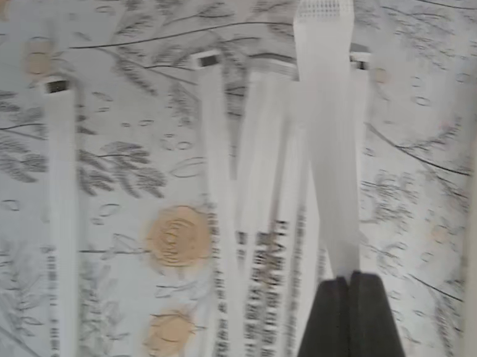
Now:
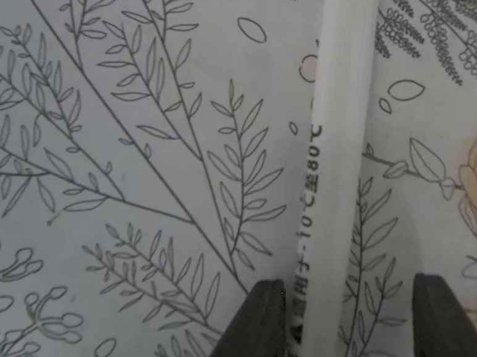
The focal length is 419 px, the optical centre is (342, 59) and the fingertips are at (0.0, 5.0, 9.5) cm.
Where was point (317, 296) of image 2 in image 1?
[64, 335]
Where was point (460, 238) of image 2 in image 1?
[151, 278]
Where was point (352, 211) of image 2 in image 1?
[78, 284]
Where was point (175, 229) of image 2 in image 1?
out of view
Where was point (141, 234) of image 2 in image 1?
out of view
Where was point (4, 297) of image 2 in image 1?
out of view
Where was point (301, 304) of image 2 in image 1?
[56, 342]
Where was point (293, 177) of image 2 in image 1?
[45, 276]
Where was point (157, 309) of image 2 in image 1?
out of view
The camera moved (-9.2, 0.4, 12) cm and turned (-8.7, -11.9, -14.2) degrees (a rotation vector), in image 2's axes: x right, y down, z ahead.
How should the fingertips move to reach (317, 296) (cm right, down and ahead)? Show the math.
In image 1: (64, 335)
Lens distortion: small
Corrected for the turn = (64, 335) rotated by (8.7, 11.9, 14.2) degrees = (148, 176)
Shift in x = 148 - 317 = -169 px
Pixels from centre = 148 - 342 = -194 px
Depth = (focal length * move right - pixels from centre * move ahead) / shift = (419 * (-9.2) - (-194) * 12) / (-169) = (-3854.8 - (-2328)) / (-169) = -1526.8 / (-169) = 9.0 cm
Right of the camera ≈ -0.5 cm
Down from the camera ≈ 4.8 cm
From the fingertips = (right, down, depth) - fingertips = (-0.5, 4.8, 9.0) - (0.0, 5.0, 9.5) = (-0.5, -0.2, -0.5) cm
Is that point where the fingertips would close? yes
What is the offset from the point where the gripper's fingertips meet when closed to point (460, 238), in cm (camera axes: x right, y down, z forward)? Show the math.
In image 1: (151, 278)
Lens distortion: small
Corrected for the turn = (151, 278) rotated by (8.7, 11.9, 14.2) degrees = (221, 154)
Shift in x = 221 - 460 = -239 px
Pixels from centre = 221 - 342 = -121 px
Depth = (focal length * move right - pixels from centre * move ahead) / shift = (419 * (-9.2) - (-121) * 12) / (-239) = (-3854.8 - (-1452)) / (-239) = -2402.8 / (-239) = 10.1 cm
Right of the camera ≈ 2.8 cm
Down from the camera ≈ 4.0 cm
From the fingertips = (right, down, depth) - fingertips = (2.8, 4.0, 10.1) - (0.0, 5.0, 9.5) = (2.8, -1.0, 0.6) cm
Is that point where the fingertips would close? maybe
